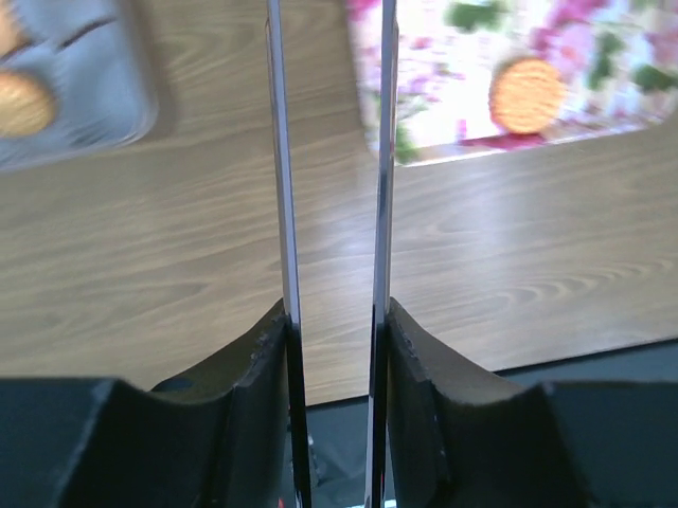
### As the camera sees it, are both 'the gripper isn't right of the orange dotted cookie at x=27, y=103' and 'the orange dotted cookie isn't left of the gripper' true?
no

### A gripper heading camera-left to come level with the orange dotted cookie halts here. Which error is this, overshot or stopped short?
stopped short

